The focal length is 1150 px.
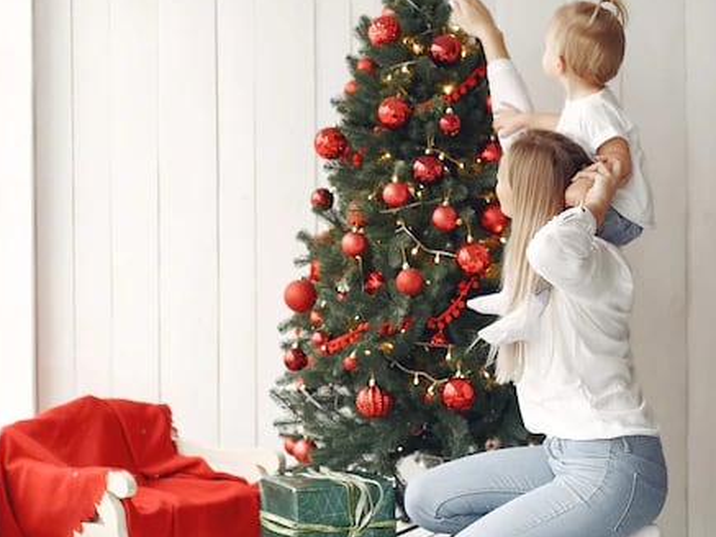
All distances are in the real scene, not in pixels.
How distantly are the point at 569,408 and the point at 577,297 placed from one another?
0.85 ft

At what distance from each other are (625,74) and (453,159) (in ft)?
3.14

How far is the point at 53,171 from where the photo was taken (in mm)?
3590

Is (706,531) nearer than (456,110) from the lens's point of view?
No

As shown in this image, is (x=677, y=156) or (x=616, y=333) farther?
(x=677, y=156)

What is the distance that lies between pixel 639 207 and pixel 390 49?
75 centimetres

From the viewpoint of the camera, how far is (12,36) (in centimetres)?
352

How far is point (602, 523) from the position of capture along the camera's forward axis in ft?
8.41

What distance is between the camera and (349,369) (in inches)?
115

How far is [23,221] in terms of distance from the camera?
3521 millimetres

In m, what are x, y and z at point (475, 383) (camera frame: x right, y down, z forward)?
(0.30, 0.29, 2.92)

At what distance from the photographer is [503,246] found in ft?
9.66

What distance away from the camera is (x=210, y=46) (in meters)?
3.60

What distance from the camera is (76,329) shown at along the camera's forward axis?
3.61 meters

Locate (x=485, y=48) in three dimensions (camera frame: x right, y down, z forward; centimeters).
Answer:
(33, -57, 299)

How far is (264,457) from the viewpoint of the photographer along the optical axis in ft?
10.9

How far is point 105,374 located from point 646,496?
178 cm

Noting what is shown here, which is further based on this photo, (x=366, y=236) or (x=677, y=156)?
(x=677, y=156)

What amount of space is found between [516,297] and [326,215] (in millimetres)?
653

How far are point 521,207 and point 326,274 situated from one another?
603mm

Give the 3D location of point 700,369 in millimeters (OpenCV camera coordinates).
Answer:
(1063, 313, 3633)
